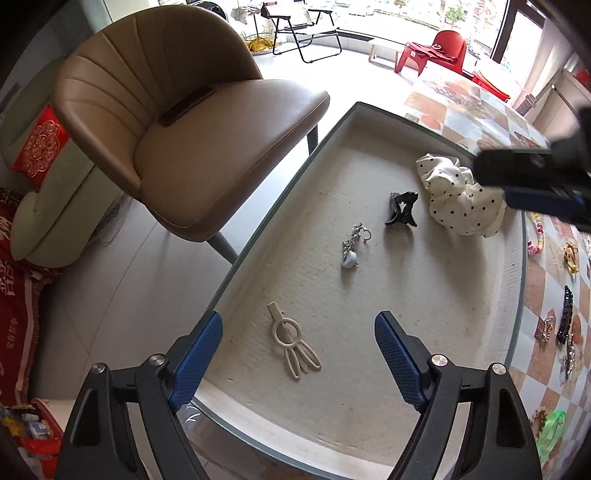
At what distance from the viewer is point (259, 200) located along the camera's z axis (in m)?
0.864

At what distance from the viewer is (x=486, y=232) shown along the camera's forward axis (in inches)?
5.59

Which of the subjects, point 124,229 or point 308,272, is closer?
point 308,272

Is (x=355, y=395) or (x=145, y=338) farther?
(x=145, y=338)

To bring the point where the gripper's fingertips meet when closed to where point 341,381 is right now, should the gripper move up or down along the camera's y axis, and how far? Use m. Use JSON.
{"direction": "down", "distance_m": 0.053}

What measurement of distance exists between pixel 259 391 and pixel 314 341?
54 millimetres

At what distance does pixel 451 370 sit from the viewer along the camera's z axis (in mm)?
61

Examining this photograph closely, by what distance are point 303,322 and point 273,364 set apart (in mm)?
36

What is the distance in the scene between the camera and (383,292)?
15.5cm

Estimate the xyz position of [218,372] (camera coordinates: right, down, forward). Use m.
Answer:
(-0.058, 0.088, 0.143)

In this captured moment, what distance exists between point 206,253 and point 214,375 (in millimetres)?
726

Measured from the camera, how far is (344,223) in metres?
0.177

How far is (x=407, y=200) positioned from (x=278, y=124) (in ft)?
1.181

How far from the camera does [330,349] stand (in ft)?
0.472

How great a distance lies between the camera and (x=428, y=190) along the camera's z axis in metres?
0.169

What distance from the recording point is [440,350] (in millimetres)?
136

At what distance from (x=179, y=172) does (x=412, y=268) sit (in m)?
0.421

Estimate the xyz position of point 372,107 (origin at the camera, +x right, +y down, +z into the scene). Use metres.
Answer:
(0.075, -0.147, 0.188)

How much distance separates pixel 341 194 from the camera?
187mm

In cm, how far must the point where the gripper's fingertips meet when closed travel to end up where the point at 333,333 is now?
3.6

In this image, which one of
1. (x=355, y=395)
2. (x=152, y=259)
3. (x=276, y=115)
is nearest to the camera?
(x=355, y=395)

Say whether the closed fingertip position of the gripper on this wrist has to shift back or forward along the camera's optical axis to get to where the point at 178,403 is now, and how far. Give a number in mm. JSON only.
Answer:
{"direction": "back", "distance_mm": 73}

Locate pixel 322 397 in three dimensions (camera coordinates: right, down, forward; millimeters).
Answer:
(17, 99, 132)

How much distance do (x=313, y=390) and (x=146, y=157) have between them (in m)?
0.568

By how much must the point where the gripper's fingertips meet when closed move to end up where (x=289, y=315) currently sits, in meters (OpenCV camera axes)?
(-0.006, 0.009, 0.024)

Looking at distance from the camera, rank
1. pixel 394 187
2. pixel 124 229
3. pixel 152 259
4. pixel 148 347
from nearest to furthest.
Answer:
pixel 394 187 < pixel 148 347 < pixel 152 259 < pixel 124 229
